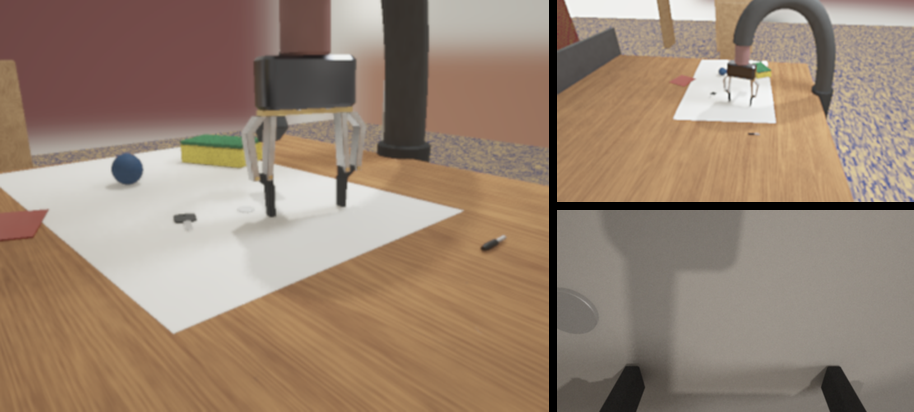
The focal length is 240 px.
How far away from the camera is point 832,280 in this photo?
0.263 ft

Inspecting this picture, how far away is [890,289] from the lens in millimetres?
82

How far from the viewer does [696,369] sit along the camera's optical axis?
0.355ft

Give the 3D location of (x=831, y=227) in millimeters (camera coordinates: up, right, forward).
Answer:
(24, 28, 70)

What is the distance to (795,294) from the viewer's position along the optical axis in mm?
84

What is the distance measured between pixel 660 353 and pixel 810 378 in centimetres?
6.8

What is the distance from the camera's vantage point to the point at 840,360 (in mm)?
104

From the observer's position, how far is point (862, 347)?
9.9cm

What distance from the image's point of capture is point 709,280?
0.080 meters

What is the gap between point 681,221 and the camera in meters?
0.069

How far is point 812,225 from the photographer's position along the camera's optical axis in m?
0.069

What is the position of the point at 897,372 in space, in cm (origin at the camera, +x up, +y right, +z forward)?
(-2.8, 7.2, 10.9)

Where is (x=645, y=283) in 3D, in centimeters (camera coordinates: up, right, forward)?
(0.9, -3.0, 8.1)
